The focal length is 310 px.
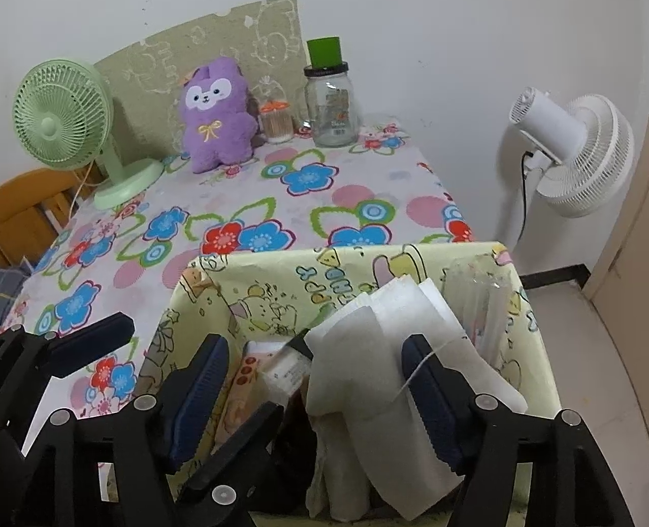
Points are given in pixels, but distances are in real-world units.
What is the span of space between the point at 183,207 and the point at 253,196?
0.376 feet

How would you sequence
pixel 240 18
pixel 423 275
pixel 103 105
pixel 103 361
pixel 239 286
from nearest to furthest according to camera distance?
pixel 423 275, pixel 239 286, pixel 103 361, pixel 103 105, pixel 240 18

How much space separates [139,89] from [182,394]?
0.690 metres

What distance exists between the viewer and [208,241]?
0.364 m

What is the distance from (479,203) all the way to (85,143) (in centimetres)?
90.3

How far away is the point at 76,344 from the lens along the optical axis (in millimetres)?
110

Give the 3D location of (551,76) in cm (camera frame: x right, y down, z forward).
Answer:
(54.8, -44.1, 49.9)

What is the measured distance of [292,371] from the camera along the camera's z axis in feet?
0.486

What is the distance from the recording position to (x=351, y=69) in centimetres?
53.0

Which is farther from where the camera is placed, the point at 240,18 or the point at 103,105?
the point at 240,18

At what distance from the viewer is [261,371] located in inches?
5.82

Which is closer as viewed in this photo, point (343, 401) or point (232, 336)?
point (343, 401)

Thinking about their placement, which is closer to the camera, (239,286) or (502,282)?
(502,282)

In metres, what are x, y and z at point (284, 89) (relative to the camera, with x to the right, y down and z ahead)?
(-0.077, -0.348, 0.553)

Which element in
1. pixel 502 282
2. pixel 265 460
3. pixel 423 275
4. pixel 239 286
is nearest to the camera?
pixel 265 460

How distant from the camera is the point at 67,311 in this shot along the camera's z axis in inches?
12.12

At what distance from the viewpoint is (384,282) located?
0.581 feet

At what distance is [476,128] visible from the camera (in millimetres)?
617

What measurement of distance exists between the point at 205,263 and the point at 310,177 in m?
0.289

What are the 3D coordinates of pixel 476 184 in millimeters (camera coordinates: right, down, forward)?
(393, -202, 722)

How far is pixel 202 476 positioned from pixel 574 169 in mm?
684

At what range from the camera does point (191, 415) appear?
76mm

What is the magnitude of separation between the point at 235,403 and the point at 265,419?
0.345ft
